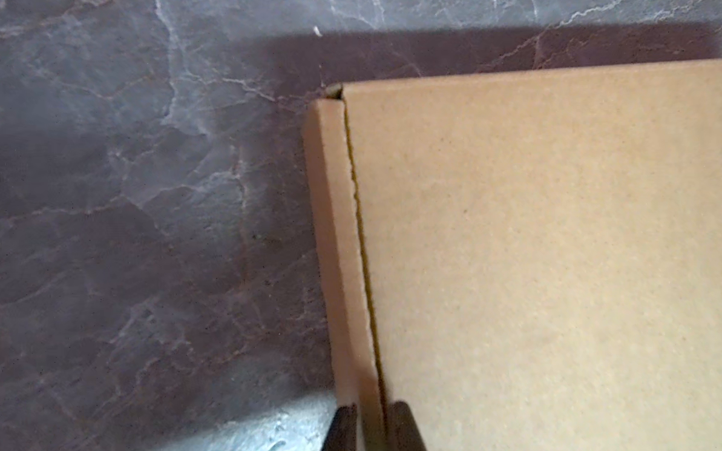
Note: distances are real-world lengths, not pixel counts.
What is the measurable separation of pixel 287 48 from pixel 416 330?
0.306 ft

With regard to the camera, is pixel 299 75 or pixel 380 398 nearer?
pixel 380 398

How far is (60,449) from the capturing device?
120 millimetres

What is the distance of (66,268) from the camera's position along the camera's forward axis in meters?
0.119

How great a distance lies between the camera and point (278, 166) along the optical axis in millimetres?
133

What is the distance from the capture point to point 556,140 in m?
0.115

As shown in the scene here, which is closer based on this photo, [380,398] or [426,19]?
[380,398]

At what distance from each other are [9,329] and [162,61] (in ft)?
0.267

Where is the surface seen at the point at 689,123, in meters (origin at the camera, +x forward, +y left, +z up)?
(0.128, -0.107, 0.031)

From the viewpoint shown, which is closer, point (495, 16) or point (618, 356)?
point (618, 356)

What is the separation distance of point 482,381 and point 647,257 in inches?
2.53

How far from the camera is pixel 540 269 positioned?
0.113 m

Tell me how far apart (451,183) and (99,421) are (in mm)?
117

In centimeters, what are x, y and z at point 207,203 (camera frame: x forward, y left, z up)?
(12.8, 4.7, 0.7)

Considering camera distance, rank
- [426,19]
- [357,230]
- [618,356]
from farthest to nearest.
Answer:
[426,19] → [618,356] → [357,230]

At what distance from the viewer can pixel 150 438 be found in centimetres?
12.6

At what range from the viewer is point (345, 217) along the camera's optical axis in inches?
3.87

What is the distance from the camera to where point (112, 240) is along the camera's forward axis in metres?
0.122

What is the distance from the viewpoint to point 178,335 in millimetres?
127

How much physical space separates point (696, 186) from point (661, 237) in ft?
0.072

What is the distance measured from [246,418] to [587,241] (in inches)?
4.49

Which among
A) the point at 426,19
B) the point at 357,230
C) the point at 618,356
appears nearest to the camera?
the point at 357,230

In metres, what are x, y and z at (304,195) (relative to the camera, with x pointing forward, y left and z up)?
(0.136, 0.019, 0.010)
